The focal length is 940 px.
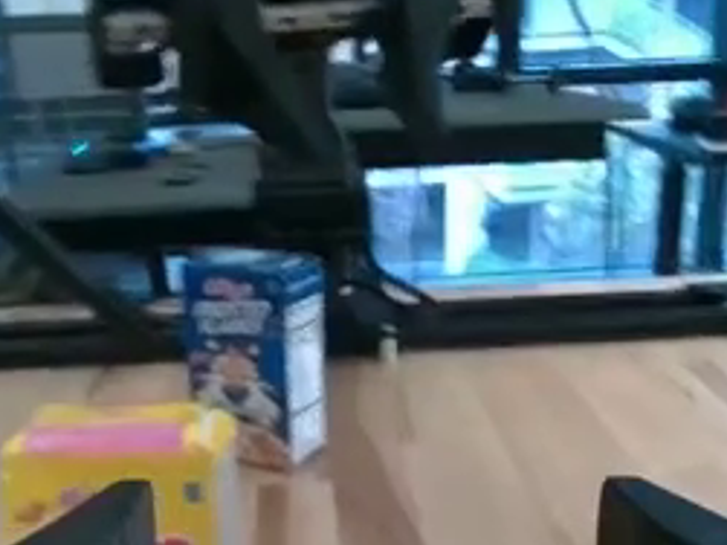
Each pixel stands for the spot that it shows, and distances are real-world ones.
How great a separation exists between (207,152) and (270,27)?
3.457 feet

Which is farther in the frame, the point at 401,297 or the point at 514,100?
the point at 514,100

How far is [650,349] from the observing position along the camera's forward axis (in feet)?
2.47

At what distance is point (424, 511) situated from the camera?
0.51 metres

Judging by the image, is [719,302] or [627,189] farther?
[627,189]

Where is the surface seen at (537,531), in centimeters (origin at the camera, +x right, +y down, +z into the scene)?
(8.9, 13.5, 48.4)

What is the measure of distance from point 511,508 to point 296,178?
30.5 centimetres

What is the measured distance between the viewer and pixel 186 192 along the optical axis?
3.808 feet

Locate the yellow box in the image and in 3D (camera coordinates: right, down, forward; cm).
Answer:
[195,517], at (-5.6, 8.2, 30.6)

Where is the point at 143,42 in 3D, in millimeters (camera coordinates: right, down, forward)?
(-91, -94, 390)

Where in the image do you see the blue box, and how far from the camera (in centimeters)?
[256,355], 54.4 centimeters

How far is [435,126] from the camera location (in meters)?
0.38

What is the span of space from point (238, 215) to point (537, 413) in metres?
0.56

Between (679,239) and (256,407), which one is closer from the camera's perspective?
(256,407)

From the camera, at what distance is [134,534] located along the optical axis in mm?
92

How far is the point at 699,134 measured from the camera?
104.72 inches

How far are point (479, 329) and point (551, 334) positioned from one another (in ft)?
0.20

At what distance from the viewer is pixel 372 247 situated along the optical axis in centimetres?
75.0

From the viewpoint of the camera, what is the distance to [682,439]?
58.8cm
